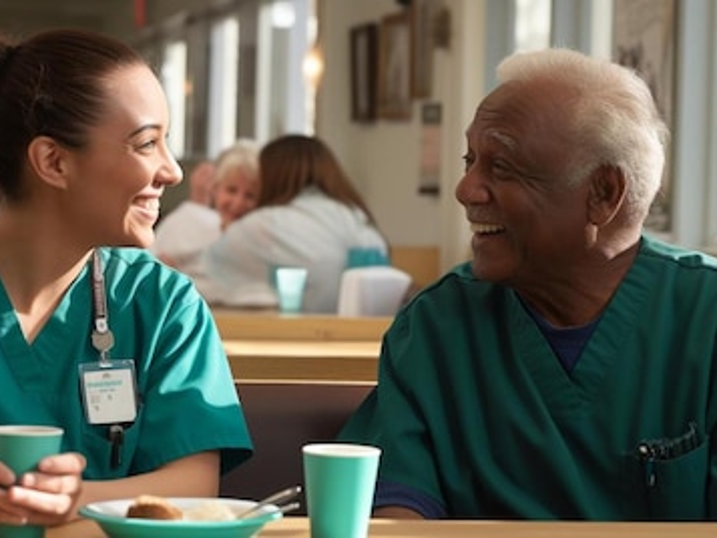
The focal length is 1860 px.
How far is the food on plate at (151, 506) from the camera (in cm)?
150.6
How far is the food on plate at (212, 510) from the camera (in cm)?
154.7
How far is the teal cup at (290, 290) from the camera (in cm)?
468.0
